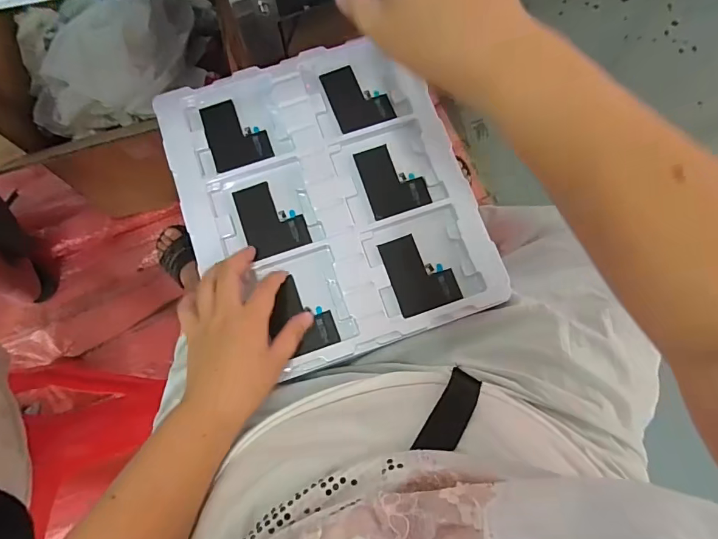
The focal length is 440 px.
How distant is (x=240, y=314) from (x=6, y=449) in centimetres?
31.3

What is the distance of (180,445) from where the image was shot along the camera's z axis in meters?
0.304

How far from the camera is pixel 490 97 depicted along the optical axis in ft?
0.768

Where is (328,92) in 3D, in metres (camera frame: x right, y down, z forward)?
(-0.032, -0.190, 0.467)

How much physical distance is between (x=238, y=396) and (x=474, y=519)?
0.696ft

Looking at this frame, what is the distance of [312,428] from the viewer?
0.321 meters

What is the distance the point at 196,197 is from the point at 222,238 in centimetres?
5.0

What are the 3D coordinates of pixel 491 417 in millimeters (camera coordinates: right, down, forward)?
(96, 107, 316)

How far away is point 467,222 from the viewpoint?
0.429 meters

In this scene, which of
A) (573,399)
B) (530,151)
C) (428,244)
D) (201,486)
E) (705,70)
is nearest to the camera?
(530,151)

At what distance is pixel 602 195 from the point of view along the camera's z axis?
218 millimetres

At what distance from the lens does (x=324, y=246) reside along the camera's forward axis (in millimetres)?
427

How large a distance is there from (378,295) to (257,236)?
5.29 inches

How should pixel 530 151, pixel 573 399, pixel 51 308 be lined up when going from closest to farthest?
pixel 530 151, pixel 573 399, pixel 51 308

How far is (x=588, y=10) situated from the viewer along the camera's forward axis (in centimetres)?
113.9

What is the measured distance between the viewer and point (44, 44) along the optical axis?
73.8cm

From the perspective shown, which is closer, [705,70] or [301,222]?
[301,222]

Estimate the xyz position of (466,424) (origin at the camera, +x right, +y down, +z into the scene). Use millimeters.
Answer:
(73, 105, 295)

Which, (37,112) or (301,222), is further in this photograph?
(37,112)

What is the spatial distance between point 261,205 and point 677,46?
126.1 cm

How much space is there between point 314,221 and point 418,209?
0.346 feet

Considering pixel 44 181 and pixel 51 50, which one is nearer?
pixel 51 50

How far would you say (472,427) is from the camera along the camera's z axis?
0.297 metres
